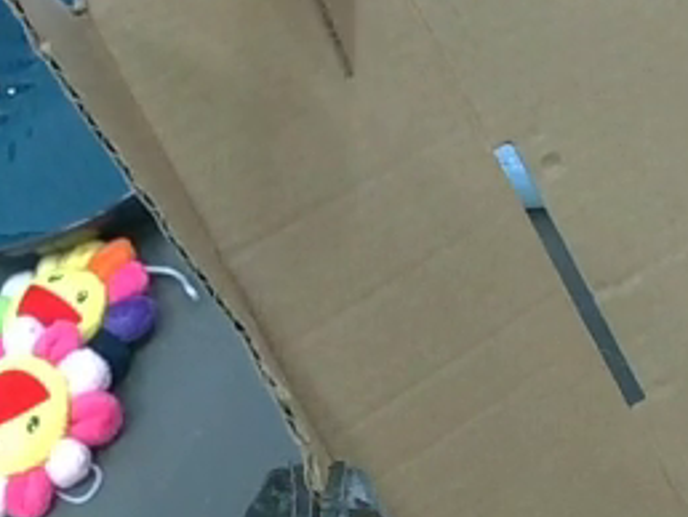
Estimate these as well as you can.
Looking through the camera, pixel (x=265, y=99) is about 19 cm away.
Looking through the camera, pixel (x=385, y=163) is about 19 cm away.
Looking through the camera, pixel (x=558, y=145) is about 20 cm away.
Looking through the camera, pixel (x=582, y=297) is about 21 cm away.
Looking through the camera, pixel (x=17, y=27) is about 51 cm away.
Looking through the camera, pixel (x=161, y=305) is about 37 cm away.
